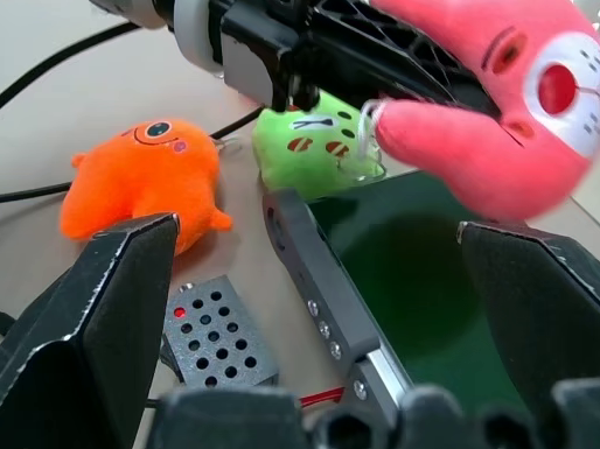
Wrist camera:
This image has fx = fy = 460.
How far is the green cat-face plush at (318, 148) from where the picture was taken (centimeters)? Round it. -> Relative to the camera, the green cat-face plush at (318, 148) sits at a depth of 27 cm.
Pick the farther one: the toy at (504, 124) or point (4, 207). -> Checking the toy at (504, 124) against point (4, 207), the farther from the camera turns out to be point (4, 207).
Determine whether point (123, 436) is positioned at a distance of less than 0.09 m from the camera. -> yes
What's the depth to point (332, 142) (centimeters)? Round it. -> Point (332, 142) has a depth from the camera of 28 cm.
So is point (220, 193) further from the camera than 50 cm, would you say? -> no
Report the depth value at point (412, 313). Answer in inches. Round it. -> Point (412, 313) sits 8 in from the camera.
